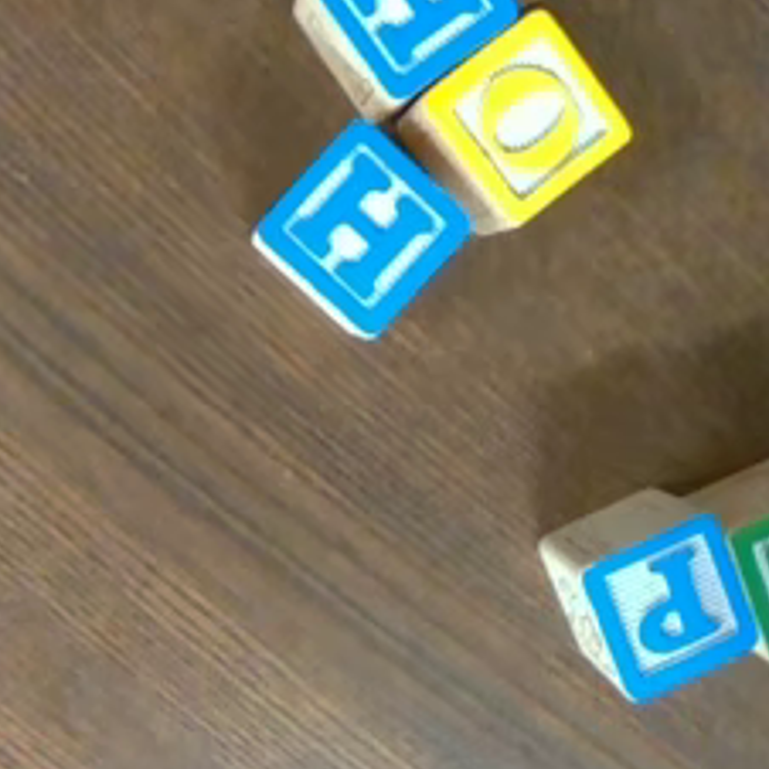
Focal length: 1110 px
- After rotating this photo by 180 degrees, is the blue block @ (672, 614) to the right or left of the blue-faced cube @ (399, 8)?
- left
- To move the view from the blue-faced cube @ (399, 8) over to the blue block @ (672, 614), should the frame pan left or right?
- right
